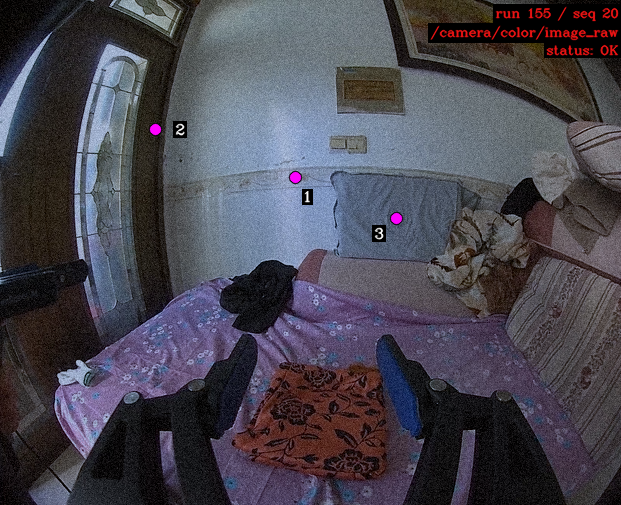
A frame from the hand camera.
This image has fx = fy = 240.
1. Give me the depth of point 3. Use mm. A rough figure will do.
951mm
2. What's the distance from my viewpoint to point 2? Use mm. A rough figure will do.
985mm
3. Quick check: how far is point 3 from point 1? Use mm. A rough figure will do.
523mm
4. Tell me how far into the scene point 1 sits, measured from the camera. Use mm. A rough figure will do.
1108mm
